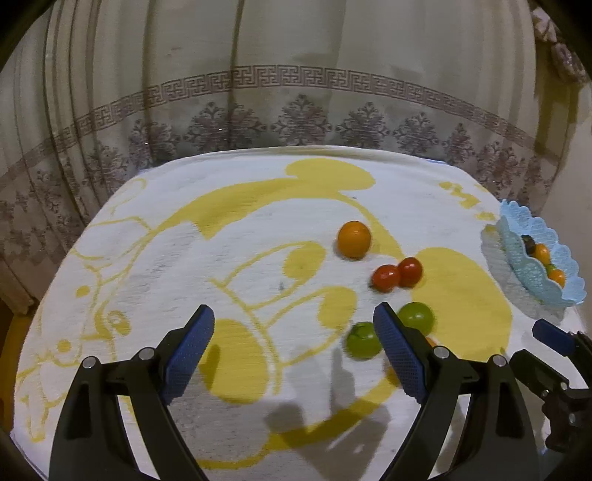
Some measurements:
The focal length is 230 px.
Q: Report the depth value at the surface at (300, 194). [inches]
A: Roughly 12.6 in.
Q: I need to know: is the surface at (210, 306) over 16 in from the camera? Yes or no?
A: No
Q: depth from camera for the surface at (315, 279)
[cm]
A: It's roughly 22.0 cm from the lens.
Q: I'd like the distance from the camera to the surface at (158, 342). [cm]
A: Somewhere near 15.7 cm.
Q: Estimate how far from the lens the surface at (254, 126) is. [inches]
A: Close to 17.8 in.
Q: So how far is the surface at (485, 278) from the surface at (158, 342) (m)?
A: 0.365 m
